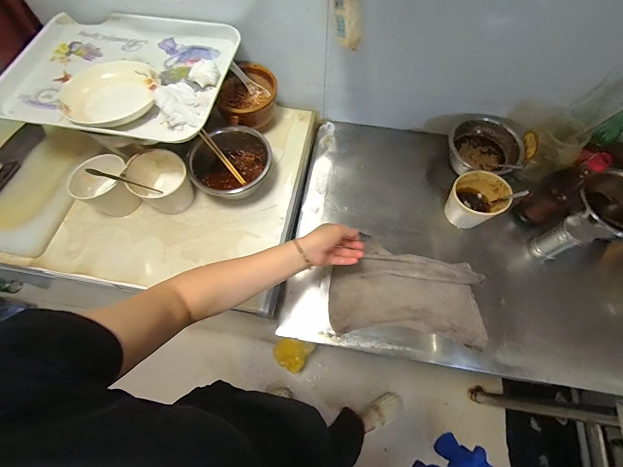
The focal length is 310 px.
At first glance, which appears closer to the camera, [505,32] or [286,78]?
[505,32]

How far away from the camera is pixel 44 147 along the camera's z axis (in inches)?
27.64

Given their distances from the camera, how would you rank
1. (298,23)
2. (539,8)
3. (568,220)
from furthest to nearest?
(298,23)
(568,220)
(539,8)

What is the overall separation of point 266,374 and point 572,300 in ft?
3.553

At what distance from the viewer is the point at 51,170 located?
2.291 feet

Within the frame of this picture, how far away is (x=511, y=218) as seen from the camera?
0.785 m

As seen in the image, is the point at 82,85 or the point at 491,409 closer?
the point at 82,85

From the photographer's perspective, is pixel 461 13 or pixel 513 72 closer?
pixel 461 13

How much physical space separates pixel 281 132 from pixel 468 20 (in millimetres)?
446

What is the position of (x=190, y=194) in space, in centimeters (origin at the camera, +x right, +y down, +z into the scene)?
(-26.0, -8.3, 66.2)

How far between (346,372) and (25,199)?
1.209 m

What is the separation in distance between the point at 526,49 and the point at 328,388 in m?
1.283

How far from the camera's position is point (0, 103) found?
0.564 meters

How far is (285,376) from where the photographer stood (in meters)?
1.315

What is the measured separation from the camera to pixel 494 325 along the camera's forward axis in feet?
2.105

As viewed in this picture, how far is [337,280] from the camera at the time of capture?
67.7cm

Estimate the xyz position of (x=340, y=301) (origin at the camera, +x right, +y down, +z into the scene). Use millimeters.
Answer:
(63, 145, 659)

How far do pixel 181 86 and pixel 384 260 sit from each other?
55.0cm

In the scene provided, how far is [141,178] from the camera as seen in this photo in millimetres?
648

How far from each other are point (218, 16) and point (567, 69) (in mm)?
721

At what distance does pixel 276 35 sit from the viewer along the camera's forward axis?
737 millimetres

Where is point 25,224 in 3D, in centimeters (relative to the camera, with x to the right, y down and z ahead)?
(-61.7, -2.0, 66.4)

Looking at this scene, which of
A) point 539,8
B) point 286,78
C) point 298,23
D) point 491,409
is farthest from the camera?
point 491,409
